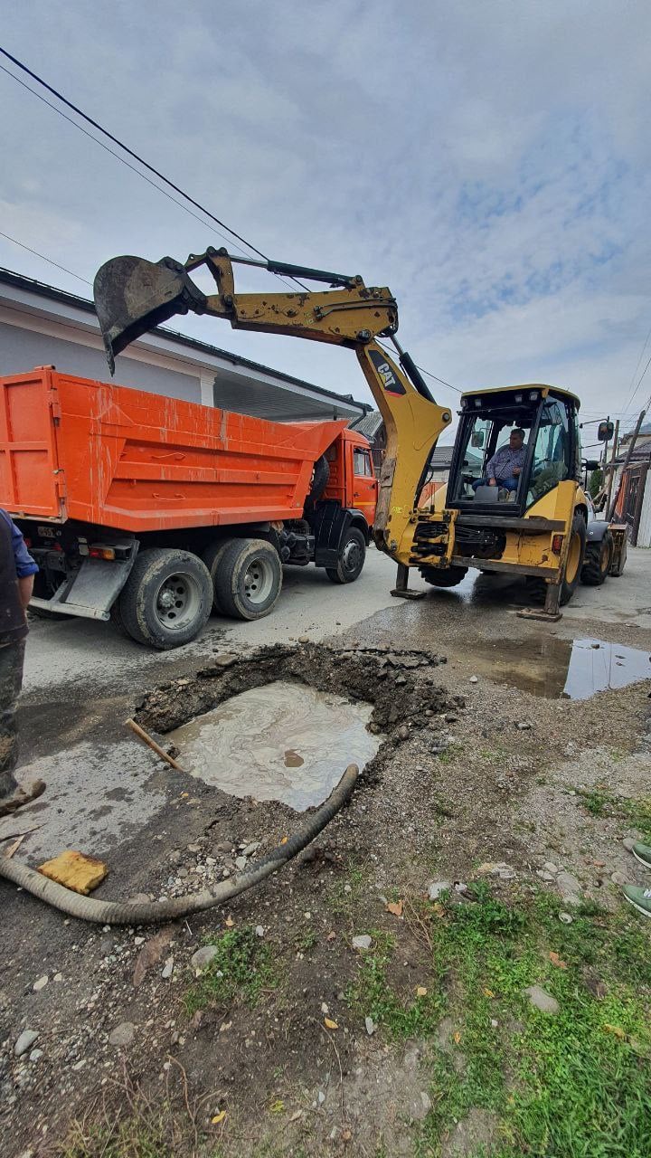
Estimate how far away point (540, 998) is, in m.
1.59
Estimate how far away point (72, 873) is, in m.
2.13
